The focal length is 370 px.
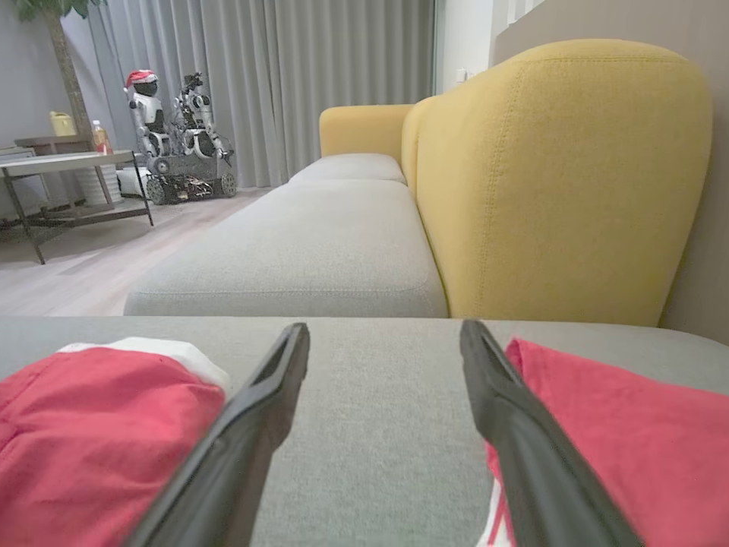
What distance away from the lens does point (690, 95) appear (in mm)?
435

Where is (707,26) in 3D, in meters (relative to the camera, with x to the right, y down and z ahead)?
(0.476, -0.346, 0.502)

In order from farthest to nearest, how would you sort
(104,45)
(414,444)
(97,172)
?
(104,45), (97,172), (414,444)

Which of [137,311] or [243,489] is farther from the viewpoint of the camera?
[137,311]

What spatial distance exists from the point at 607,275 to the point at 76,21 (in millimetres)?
4198

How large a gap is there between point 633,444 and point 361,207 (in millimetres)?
884

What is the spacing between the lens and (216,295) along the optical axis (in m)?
0.62

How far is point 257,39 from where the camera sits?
339.4 cm

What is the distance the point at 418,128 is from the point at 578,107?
1.14 meters

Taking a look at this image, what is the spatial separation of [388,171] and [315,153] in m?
1.99

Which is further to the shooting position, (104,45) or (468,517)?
(104,45)

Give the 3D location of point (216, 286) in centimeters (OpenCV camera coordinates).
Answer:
(-24.6, 2.2, 63.2)

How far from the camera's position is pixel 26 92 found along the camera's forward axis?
2700 mm

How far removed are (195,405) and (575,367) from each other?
0.24 meters

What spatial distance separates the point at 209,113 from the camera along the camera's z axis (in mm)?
3293

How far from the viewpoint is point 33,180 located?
2431 mm

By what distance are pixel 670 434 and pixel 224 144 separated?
382.5cm

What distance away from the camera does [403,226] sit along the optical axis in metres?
0.89

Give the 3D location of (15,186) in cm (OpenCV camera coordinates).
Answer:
(-210.7, -52.6, 231.4)

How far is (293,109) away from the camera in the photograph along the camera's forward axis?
11.777 feet

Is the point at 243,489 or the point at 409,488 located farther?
the point at 409,488

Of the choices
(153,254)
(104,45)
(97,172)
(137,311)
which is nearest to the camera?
(137,311)

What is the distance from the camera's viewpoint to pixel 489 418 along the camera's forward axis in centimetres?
8.1
